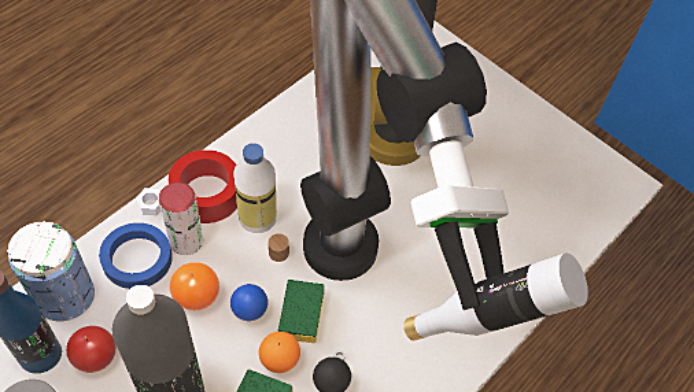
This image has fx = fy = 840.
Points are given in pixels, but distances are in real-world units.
The Euclidean distance from point <435, 262> to point <243, 277> measures 1ft.
Relative to the camera, the bottle at <19, 324> sits at a depth of 4ft.
The depth of the ball at <332, 376> is 4ft.
In this image, the depth of point <206, 184> is roughly 5ft.
The vector from point <458, 389> to the bottle at <19, 324> has a length of 2ft.
The distance from the camera to point <233, 292> is 4ft.
The range from the camera to point <360, 256> is 4ft.
